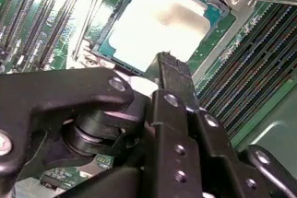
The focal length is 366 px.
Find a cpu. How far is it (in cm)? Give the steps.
Location: (158, 23)
Opposite edges: (124, 10), (192, 52)
Size in the image = sqrt((192 - 124)^2 + (52 - 10)^2) = 80 px
Real size ≈ 4.2 cm
Depth = focal length * real size / size in the image = 366 * 4.2 / 80 = 19.2 cm
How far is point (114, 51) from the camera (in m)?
0.196
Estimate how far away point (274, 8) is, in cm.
18.5
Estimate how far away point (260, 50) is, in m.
0.198
